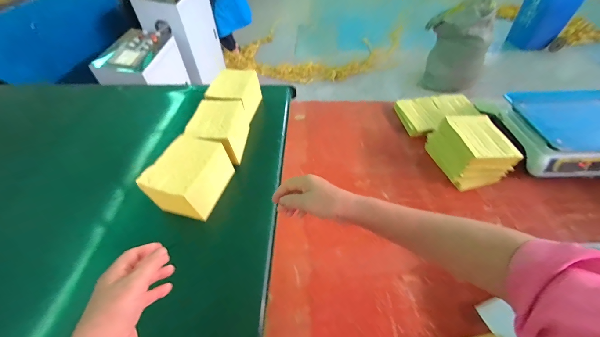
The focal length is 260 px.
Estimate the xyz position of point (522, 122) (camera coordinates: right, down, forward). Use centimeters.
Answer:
(58.7, -12.3, 67.7)

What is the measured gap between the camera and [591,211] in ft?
1.96

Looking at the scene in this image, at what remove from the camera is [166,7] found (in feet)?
5.41

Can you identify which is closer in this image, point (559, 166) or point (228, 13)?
point (559, 166)

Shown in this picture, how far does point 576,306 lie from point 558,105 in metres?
0.76

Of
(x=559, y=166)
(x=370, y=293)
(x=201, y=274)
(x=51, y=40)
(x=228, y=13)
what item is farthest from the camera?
(x=228, y=13)

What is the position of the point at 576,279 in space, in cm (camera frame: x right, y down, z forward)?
(26.4, 10.6, 24.4)

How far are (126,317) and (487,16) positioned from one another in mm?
2573

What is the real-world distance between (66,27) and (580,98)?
246.9 cm

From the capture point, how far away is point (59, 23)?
1.54m

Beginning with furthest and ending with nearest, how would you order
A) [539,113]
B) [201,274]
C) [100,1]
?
[100,1] → [539,113] → [201,274]

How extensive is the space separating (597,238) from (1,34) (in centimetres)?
243.8

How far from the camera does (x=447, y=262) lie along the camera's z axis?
0.33 m

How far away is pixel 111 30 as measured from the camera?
2.02 m

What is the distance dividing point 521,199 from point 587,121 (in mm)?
326

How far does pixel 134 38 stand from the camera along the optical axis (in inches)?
61.23

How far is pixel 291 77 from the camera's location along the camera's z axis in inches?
99.45

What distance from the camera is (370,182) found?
2.181 ft

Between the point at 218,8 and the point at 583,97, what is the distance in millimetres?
2587

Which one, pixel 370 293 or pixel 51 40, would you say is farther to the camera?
pixel 51 40

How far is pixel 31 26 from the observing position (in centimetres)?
141.8

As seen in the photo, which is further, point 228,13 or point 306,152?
point 228,13

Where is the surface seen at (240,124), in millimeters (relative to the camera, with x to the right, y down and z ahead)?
(-169, -124, 725)
